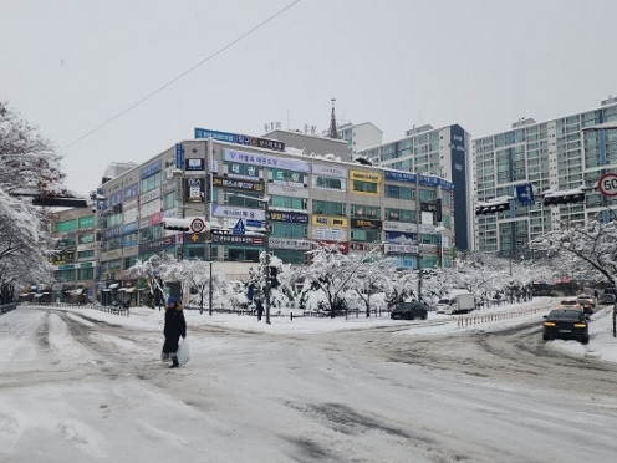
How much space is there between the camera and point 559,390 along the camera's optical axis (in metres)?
11.0

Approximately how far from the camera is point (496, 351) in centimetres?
2023

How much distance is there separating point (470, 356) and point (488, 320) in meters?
24.9

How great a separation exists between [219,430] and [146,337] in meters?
17.8

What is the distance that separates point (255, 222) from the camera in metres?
71.5

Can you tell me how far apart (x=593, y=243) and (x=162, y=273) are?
1847 inches

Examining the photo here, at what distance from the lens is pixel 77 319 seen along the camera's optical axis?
45715mm

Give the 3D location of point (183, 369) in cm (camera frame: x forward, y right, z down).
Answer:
(1342, -288, 316)

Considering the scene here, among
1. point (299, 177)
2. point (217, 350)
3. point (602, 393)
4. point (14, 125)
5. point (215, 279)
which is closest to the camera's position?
point (602, 393)

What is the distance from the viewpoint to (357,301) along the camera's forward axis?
49817 mm

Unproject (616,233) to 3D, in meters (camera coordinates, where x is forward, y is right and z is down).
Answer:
(29.35, 15.67, 0.09)

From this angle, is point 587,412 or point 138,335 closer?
point 587,412

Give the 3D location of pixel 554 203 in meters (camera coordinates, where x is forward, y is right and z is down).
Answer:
(19.56, 8.33, -0.95)

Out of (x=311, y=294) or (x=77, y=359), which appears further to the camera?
(x=311, y=294)

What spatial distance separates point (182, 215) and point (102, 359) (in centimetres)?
5802

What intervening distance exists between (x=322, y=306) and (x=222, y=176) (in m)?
31.2

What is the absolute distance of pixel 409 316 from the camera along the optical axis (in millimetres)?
43703

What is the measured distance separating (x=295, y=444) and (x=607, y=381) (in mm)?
8963

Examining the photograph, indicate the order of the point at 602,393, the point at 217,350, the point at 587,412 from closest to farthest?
the point at 587,412, the point at 602,393, the point at 217,350

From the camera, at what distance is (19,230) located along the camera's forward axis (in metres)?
24.6

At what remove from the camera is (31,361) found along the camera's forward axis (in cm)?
1526

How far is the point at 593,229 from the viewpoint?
29.8 metres

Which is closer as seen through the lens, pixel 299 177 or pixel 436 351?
pixel 436 351
